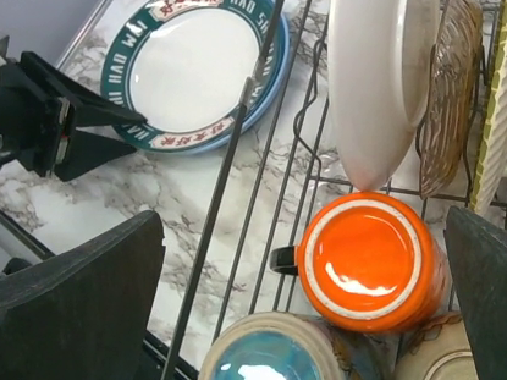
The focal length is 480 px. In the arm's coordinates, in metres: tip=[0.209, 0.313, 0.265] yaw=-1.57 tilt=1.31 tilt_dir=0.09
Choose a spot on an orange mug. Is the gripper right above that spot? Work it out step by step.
Orange mug: at (372, 268)
Spot straight below the gripper: (395, 288)
Error right in the picture ≈ -0.013 m
Error up in the picture ≈ 0.012 m
Picture right, in the arm's axes = (cos(yaw), sin(yaw)) = (cos(-1.57), sin(-1.57)) = (0.001, -1.000)
Picture up, in the arm's axes = (-sin(yaw), cos(yaw)) = (1.000, 0.001)
Move = error right × picture right + error up × picture up = -0.013 × (0.001, -1.000) + 0.012 × (1.000, 0.001) = (0.012, 0.013) m
Goal = tip + move = (0.209, 0.313) + (0.012, 0.013) = (0.221, 0.326) m
Length of the move = √(0.012² + 0.013²) = 0.018 m
Lined up (within 0.02 m)? 0.018 < 0.02, so yes
